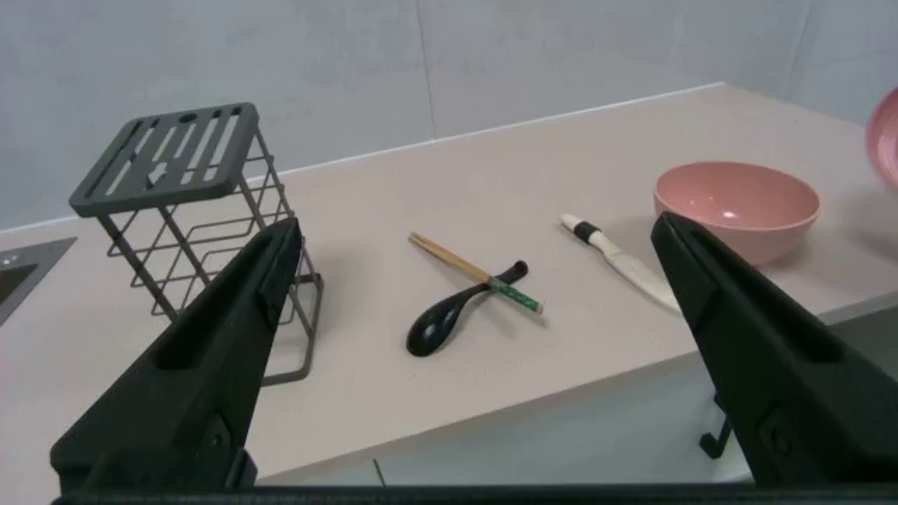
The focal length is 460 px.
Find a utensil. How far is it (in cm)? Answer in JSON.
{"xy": [752, 204], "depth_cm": 50.4}
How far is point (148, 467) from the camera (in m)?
0.064
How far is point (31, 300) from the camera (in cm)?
59.0
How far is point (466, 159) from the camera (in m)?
0.797
